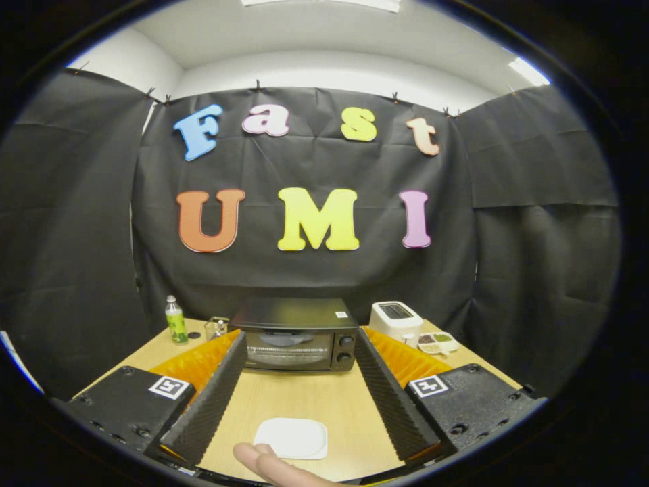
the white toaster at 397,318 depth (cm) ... 58.6
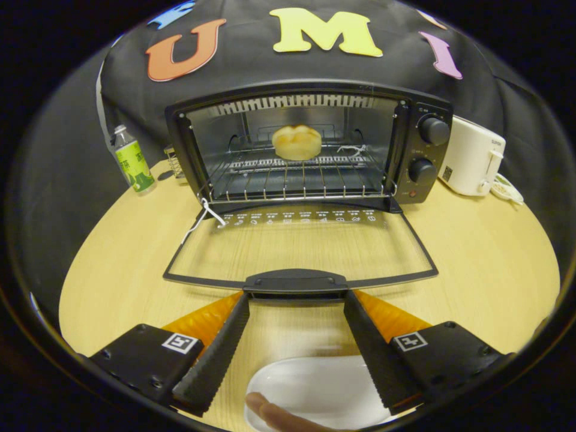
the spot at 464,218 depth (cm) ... 23.0
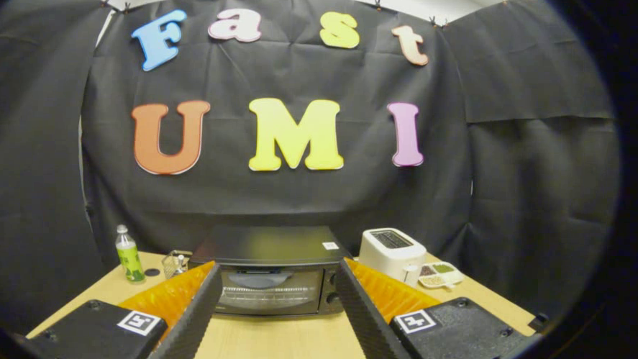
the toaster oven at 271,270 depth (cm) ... 39.5
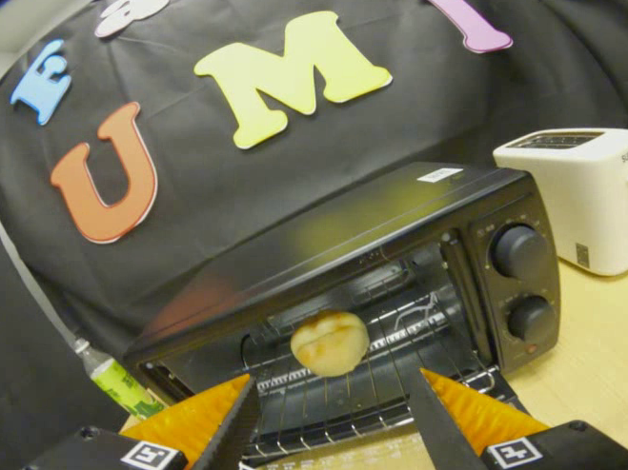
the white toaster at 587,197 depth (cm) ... 20.4
